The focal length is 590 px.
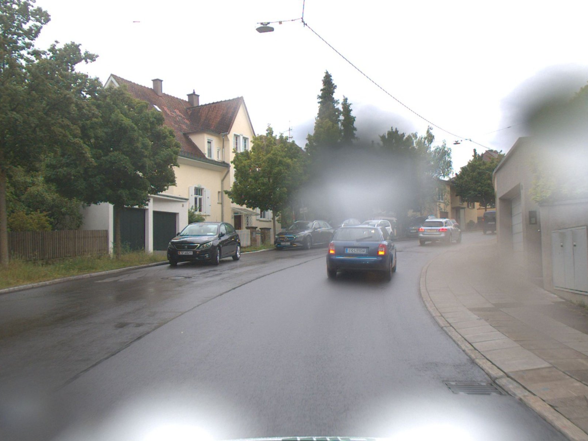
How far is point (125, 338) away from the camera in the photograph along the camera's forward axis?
7917 millimetres

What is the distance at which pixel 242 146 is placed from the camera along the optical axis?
41614 mm

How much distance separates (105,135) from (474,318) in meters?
13.9

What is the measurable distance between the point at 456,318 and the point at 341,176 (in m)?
31.0

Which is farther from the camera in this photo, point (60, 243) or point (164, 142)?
point (60, 243)

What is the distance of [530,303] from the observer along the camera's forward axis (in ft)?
34.1

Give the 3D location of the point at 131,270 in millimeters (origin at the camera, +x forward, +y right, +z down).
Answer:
(18913, -5163, 1521)

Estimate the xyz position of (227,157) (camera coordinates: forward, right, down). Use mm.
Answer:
(40375, -4514, -4078)

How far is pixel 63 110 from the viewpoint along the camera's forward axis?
14977 mm

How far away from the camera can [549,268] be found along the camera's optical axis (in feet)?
39.4

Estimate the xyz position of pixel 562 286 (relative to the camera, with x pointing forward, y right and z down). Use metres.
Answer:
(11.09, 5.04, 1.18)

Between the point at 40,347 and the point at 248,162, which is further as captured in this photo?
the point at 248,162

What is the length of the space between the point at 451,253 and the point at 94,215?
15923mm

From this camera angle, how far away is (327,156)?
133ft

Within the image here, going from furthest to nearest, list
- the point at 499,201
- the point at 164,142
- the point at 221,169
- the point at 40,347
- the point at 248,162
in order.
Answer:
the point at 221,169, the point at 248,162, the point at 164,142, the point at 499,201, the point at 40,347

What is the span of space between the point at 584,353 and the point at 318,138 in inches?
1394

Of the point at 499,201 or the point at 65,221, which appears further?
the point at 65,221

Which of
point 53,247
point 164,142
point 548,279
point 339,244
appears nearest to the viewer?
point 548,279

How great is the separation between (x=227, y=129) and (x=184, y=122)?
11.2 feet

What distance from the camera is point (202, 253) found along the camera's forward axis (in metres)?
20.4

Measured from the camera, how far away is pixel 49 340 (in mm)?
7936

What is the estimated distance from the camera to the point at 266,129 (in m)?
34.3

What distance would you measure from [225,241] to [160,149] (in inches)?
153
